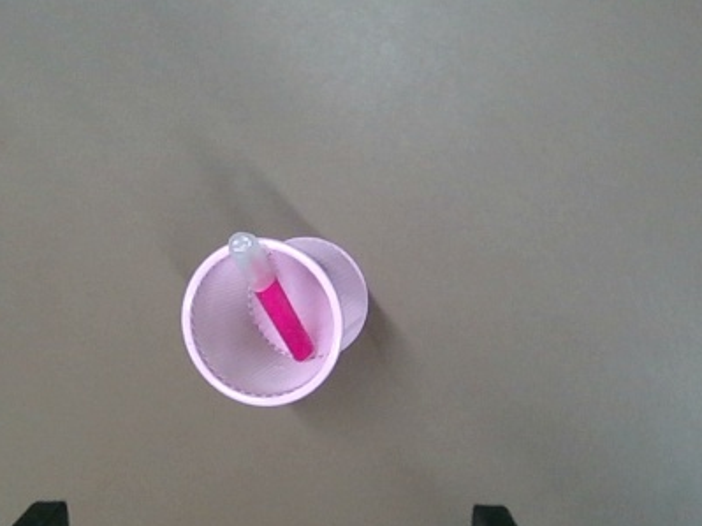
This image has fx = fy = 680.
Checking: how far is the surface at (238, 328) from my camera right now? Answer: About 429 mm.
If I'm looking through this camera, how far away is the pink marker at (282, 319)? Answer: 395 mm from the camera.
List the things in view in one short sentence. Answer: A pink marker with a clear end sits in a light pink mesh cup on a grey surface, with two dark gripper fingertips at the bottom edge.
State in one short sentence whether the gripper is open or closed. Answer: The gripper is open.
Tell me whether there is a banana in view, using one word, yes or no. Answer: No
